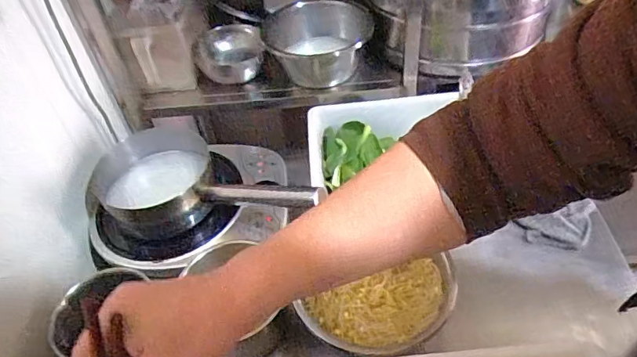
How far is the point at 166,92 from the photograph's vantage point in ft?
3.042

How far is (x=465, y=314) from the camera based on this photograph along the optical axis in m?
0.717

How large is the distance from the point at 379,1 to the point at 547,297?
2.422ft

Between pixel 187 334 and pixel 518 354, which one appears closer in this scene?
pixel 187 334

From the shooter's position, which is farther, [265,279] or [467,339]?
[467,339]

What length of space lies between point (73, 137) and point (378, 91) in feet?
1.819

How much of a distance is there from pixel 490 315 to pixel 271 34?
2.298 feet

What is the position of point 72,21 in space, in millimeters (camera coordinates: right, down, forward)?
(-402, -257, 777)

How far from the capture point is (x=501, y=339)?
0.697 m

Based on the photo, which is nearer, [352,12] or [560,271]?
[560,271]

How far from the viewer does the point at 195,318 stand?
1.076 feet

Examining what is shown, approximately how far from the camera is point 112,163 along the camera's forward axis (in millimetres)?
772

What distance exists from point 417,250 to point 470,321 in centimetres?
41.1

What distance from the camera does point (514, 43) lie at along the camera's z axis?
89.7cm

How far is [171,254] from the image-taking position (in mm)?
787

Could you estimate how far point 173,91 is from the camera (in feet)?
3.057

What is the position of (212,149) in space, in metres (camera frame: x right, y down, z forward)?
(-0.196, -0.055, 0.882)

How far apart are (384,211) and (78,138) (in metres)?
0.626

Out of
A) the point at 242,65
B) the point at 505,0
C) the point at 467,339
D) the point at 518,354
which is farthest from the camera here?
the point at 242,65

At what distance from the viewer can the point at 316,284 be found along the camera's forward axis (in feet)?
1.141

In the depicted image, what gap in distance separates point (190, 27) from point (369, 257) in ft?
2.355

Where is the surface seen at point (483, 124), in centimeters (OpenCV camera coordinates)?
(12.0, -4.0, 34.5)

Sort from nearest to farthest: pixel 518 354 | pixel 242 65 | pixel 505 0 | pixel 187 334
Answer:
pixel 187 334 → pixel 518 354 → pixel 505 0 → pixel 242 65
